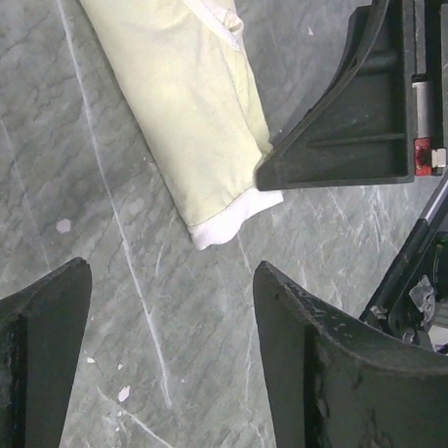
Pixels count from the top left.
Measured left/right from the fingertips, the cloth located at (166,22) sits 0.006 m left.
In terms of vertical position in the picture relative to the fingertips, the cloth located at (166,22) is further up.
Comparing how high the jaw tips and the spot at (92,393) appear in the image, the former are higher.
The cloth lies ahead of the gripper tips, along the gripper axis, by 0.126 m.
